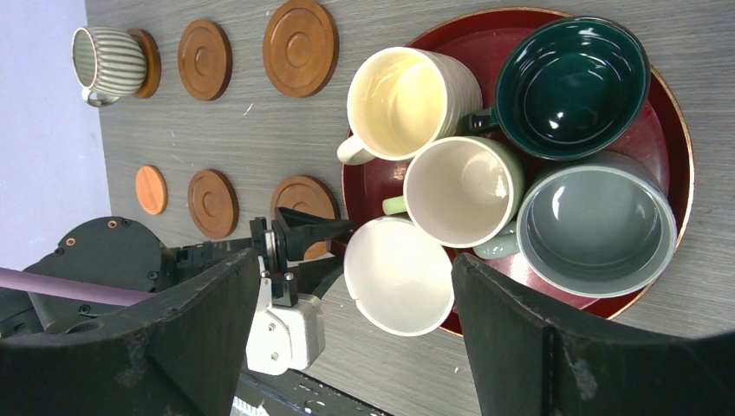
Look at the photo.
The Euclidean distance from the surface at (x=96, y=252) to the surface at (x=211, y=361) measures 15.2 cm.
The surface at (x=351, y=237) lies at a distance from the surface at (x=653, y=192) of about 23.8 cm.
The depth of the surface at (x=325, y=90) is 44.1 cm.
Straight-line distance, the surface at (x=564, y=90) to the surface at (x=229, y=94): 42.4 cm.
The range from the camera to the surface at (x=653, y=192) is 22.4 cm.
